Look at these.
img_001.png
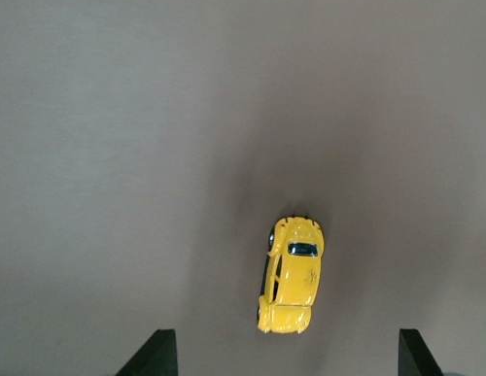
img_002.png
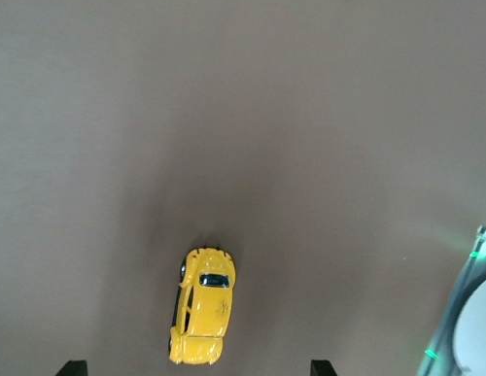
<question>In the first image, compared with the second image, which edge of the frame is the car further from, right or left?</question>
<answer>Left</answer>
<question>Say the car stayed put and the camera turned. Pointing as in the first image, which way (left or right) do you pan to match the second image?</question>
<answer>Right</answer>
